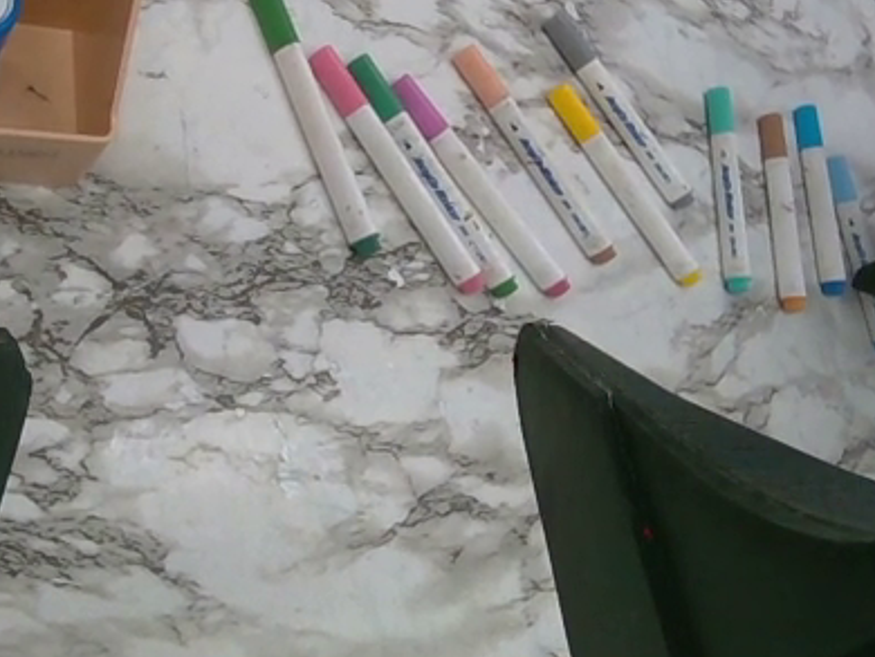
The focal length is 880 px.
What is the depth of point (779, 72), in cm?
55.8
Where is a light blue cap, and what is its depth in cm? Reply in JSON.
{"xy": [844, 184], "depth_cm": 54.3}
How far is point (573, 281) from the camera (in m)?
0.42
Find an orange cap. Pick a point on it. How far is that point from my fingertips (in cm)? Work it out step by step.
Where the fingertips would meet: pixel (268, 345), depth ≈ 14.9 cm
Orange cap: pixel (479, 77), depth ≈ 41.6 cm
Forward = object depth - fingertip depth = 41.6 - 14.9 = 26.7 cm
Right of the fingertips ≈ 8.6 cm
Down from the fingertips ≈ -9.3 cm
Total distance = √(forward² + right² + down²) = √(26.7² + 8.6² + (-9.3)²) = 29.6 cm
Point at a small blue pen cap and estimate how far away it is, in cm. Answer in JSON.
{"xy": [719, 99], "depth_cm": 50.3}
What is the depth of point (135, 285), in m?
0.31
